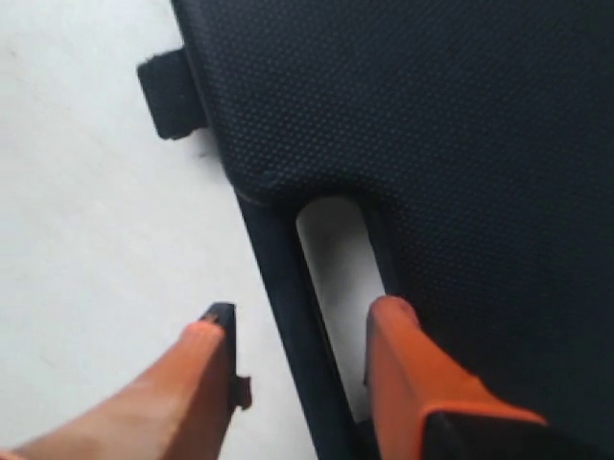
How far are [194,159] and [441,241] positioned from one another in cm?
9.6

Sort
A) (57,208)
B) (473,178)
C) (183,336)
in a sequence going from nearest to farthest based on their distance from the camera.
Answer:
(183,336), (473,178), (57,208)

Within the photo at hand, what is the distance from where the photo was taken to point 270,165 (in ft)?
0.406

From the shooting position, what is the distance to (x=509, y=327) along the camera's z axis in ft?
0.461

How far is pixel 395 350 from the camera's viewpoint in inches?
3.67

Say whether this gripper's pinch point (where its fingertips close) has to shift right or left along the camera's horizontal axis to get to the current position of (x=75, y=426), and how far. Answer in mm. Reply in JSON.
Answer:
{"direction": "left", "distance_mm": 31}

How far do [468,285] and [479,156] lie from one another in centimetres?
3.6

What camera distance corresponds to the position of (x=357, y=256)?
7.17 inches

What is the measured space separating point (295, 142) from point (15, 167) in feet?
0.389

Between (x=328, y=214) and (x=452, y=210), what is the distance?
0.057m

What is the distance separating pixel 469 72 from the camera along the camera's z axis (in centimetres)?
12.9

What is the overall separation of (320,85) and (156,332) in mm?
121

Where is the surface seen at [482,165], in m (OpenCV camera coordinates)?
(0.049, -0.013, 0.132)

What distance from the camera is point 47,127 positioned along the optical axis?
0.177 meters

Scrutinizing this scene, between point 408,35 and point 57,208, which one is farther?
point 57,208

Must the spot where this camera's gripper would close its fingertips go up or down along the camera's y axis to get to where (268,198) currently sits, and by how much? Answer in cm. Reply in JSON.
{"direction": "up", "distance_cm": 3.5}

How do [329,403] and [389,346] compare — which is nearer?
[389,346]

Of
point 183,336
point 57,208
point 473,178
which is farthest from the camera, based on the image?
point 57,208

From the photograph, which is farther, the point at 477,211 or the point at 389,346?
the point at 477,211

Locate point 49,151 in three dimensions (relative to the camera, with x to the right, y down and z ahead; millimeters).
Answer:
(-96, -22, 178)

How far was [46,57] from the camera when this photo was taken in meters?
0.173

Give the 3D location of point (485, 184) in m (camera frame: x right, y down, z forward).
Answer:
(0.050, -0.007, 0.132)

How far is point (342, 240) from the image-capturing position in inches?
7.13

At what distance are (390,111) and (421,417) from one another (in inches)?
3.08

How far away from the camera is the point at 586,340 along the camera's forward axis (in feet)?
0.480

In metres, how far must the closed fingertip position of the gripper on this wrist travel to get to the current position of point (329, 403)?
0.033

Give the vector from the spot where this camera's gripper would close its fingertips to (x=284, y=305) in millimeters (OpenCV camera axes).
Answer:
(-6, -5, 15)
